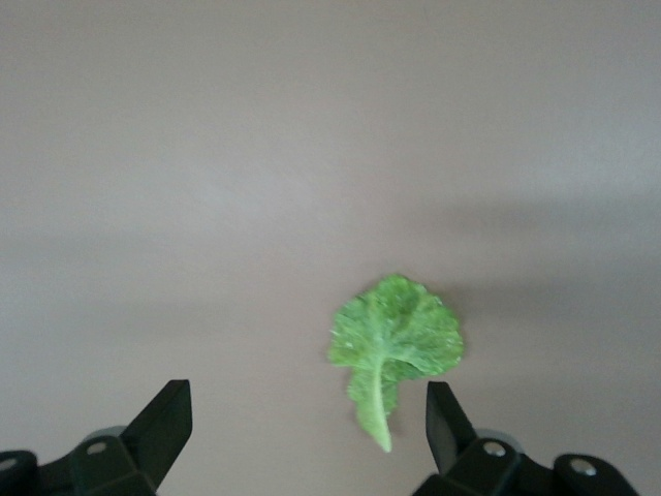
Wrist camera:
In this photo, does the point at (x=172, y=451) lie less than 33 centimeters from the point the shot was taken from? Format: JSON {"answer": true}
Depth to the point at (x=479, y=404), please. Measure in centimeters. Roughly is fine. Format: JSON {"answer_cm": 41}
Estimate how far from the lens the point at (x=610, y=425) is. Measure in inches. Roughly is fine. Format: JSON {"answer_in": 16}
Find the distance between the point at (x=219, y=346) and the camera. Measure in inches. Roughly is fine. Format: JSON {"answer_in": 17}
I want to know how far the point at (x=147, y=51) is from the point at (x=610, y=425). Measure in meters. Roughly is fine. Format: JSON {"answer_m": 0.60}
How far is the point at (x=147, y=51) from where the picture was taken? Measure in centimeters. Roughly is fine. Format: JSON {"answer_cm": 41}
